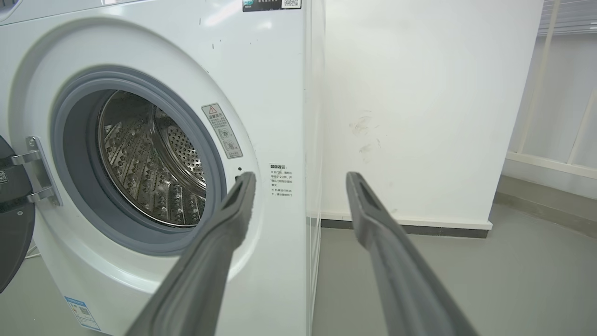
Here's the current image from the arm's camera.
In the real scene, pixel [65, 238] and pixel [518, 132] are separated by 184cm, point to point.
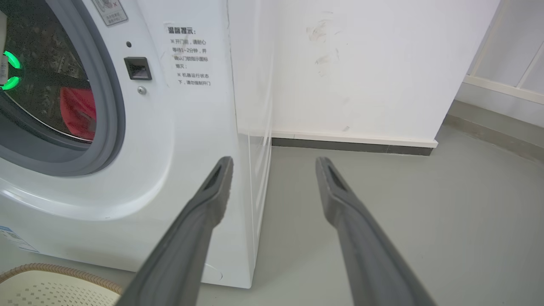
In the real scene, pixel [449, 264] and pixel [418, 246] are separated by 8cm, point to point.
